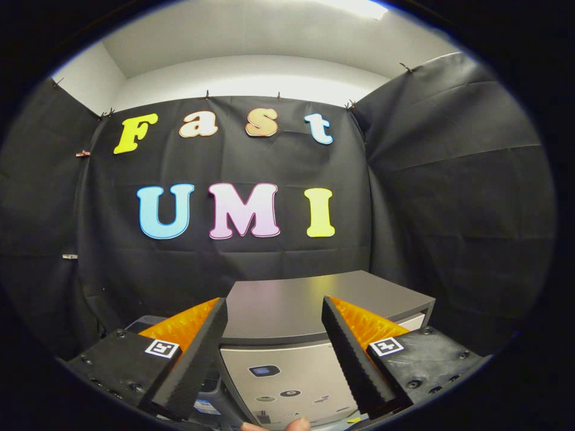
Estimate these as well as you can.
1. What depth does the camera see the spot at 279,182 at?
approximately 1043 mm
2. What depth would a depth sensor at the camera report for the spot at 341,190?
approximately 1099 mm
3. Answer this for the image: the spot at 343,244 closer to the camera than the spot at 375,336? Yes or no?
no
4. What's the depth to the spot at 408,184?
approximately 859 mm
5. So how far away from us is the spot at 292,99 in this picture?
approximately 1213 mm
6. what depth is the spot at 216,143 at
approximately 1007 mm
